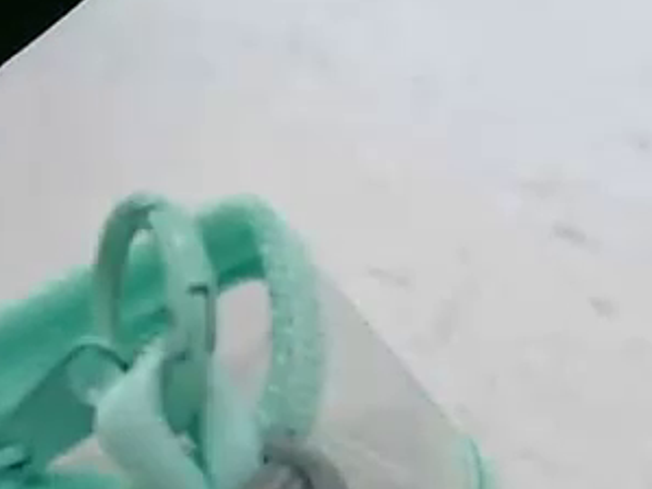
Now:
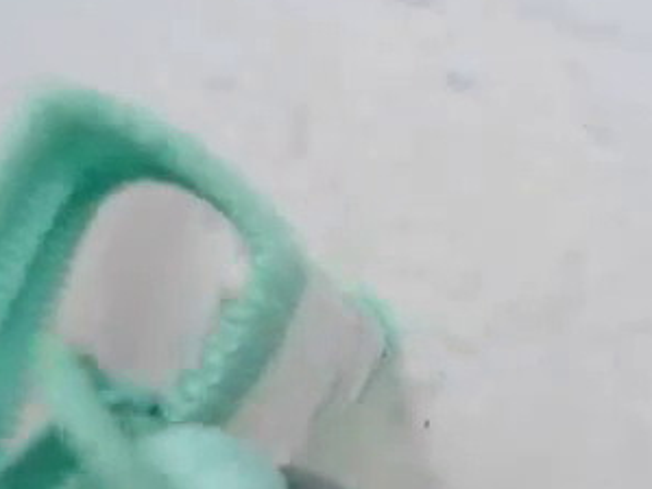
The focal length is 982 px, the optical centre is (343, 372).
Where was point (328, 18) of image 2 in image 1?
[491, 224]
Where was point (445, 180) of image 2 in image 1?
[576, 368]
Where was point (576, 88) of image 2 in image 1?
out of view
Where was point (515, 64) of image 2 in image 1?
out of view
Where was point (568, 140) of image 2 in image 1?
out of view
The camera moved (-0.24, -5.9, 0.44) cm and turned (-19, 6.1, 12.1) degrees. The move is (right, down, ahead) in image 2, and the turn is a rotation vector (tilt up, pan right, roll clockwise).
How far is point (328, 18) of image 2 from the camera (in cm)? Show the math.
Same point in image 1: (491, 224)
Lens distortion: small
Corrected for the turn = (491, 224) rotated by (19, -6.1, -12.1) degrees = (321, -156)
Shift in y = -156 - 18 = -174 px
Pixels from centre = -156 - 372 = -528 px
Depth = (focal length * move down - pixels from centre * move ahead) / shift = (982 * (-5.9) - (-528) * 0.44) / (-174) = (-5793.8 - (-232.32)) / (-174) = -5561.48 / (-174) = 32.0 cm
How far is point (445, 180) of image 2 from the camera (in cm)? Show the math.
Same point in image 1: (576, 368)
Lens distortion: small
Corrected for the turn = (576, 368) rotated by (19, -6.1, -12.1) degrees = (437, -6)
Shift in y = -6 - 180 = -186 px
Pixels from centre = -6 - 372 = -378 px
Depth = (focal length * move down - pixels from centre * move ahead) / shift = (982 * (-5.9) - (-378) * 0.44) / (-186) = (-5793.8 - (-166.32)) / (-186) = -5627.48 / (-186) = 30.3 cm
